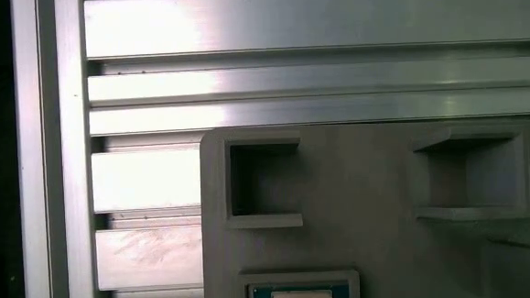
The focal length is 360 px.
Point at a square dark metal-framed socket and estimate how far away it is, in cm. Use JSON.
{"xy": [470, 171], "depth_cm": 17.9}
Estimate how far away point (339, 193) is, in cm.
18.4
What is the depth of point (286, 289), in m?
0.171
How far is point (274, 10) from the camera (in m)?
0.190
